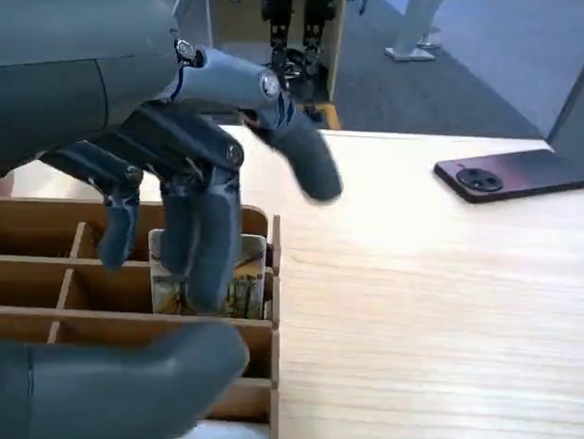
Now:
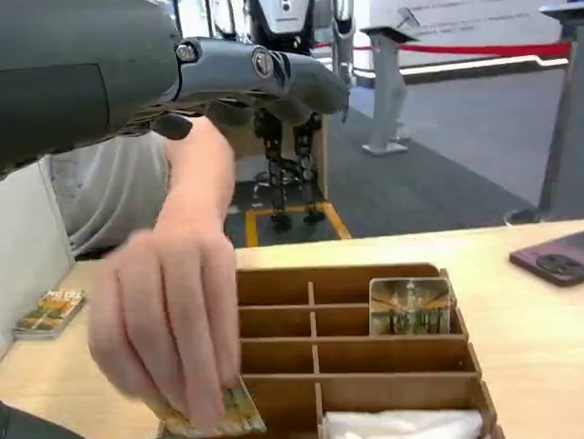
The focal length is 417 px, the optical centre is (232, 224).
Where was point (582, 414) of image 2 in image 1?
[411, 322]
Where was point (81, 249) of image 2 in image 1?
hidden
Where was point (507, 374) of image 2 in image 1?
[362, 277]
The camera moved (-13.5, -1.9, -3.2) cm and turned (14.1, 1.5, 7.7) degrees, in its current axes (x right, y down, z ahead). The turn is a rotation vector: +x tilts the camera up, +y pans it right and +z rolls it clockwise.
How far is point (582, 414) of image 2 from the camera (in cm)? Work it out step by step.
Same point in image 1: (411, 322)
Lens distortion: small
Without the rotation = (411, 322) rotated by (-14.1, -1.5, -7.7) degrees = (433, 410)
Shift in x = 433 − 582 = -149 px
Pixels from centre = 433 − 232 = 201 px
Depth = (focal length × move right − pixels from centre × move ahead) / shift = (417 × (-13.5) − 201 × (-3.2)) / (-149) = (-5629.5 − (-643.2)) / (-149) = -4986.3 / (-149) = 33.5 cm
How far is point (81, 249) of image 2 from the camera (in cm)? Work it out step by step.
Same point in image 1: hidden, so can't triangulate
Depth by eye ≈ 73.2 cm
